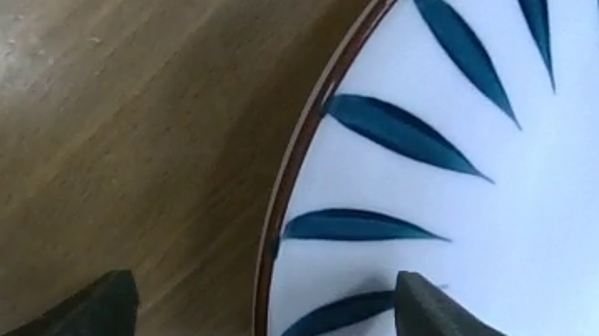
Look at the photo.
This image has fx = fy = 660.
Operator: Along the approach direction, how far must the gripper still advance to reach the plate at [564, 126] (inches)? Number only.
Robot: 1.5
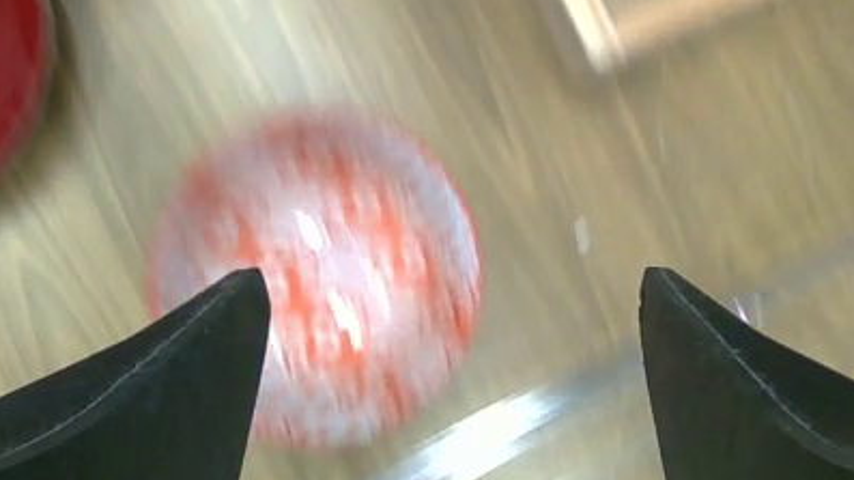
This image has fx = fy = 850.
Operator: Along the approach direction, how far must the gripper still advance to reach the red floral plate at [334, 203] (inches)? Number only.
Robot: 5.2
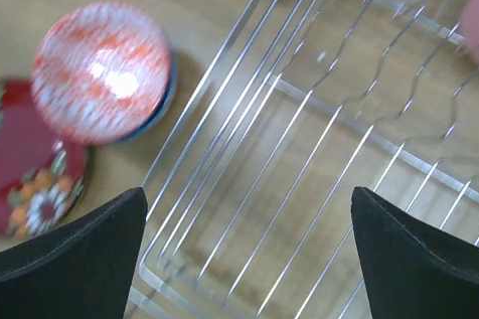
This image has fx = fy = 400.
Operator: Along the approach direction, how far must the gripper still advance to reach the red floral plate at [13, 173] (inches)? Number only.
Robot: 6.0
